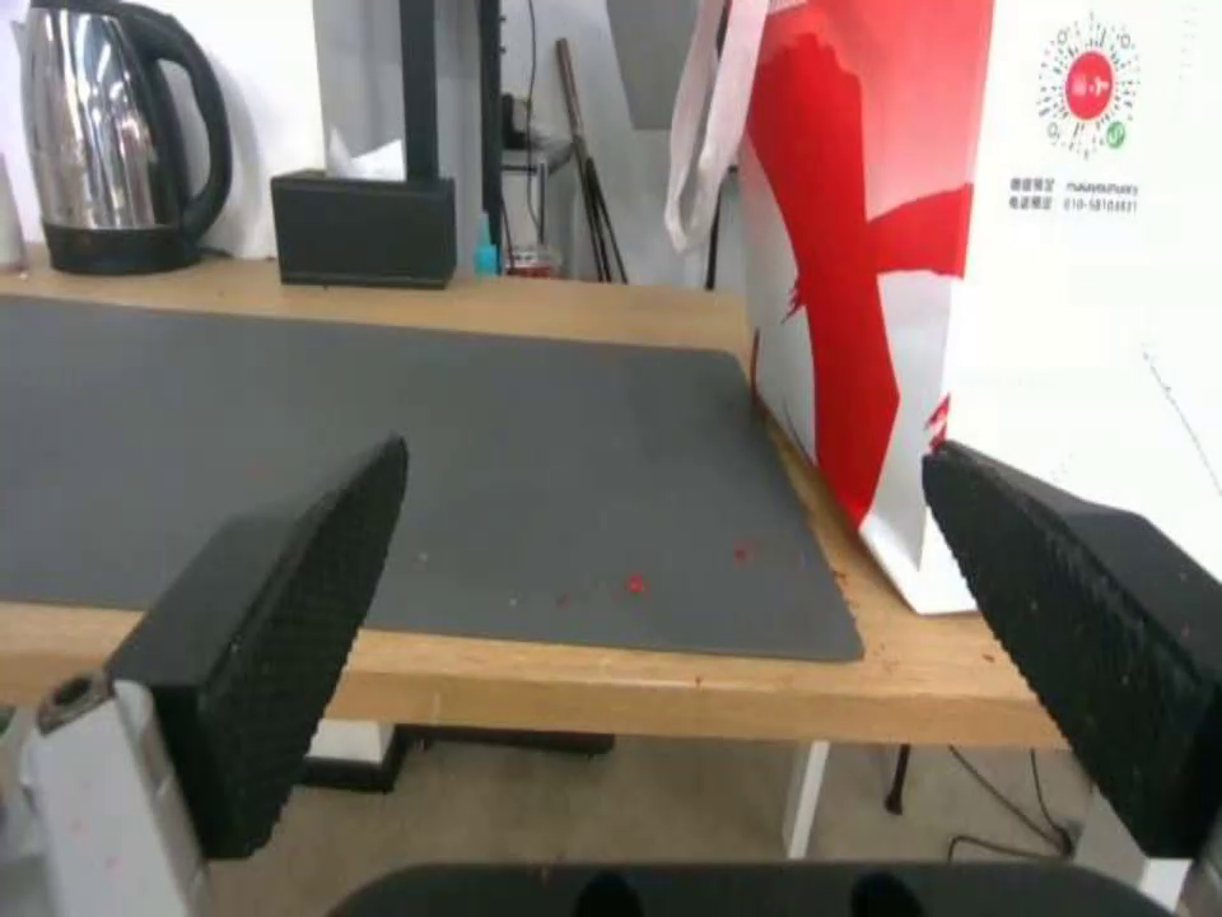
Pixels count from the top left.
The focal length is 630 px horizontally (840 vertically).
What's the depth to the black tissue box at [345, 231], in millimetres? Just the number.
761
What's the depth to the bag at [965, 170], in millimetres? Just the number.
276
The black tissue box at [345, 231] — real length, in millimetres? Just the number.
212
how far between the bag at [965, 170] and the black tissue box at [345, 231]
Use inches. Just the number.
27.4
